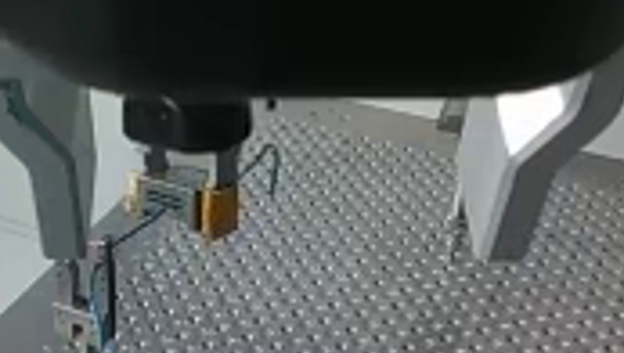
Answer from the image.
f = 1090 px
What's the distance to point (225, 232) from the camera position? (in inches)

about 26.4 inches

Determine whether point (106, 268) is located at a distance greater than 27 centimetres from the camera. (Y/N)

Y

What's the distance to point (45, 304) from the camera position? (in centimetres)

about 75.5 centimetres

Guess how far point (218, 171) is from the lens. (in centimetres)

about 66.3 centimetres

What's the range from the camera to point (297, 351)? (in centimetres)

about 73.5 centimetres

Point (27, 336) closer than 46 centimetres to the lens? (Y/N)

N

